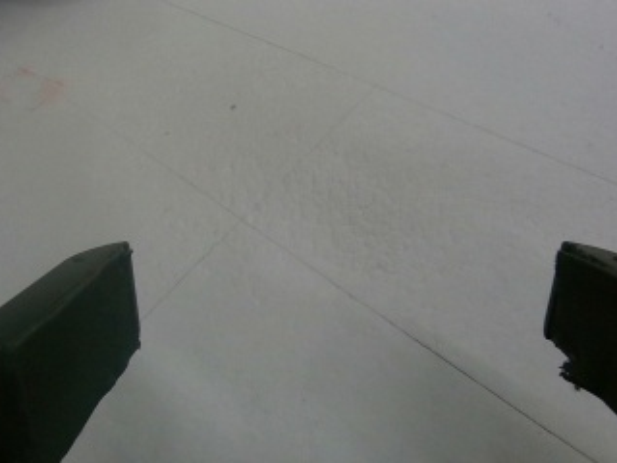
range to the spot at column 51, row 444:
0.061 meters
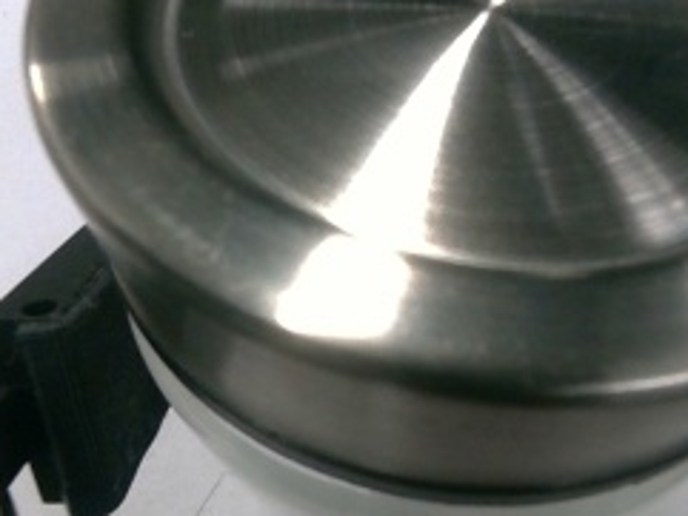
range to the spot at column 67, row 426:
0.076 meters
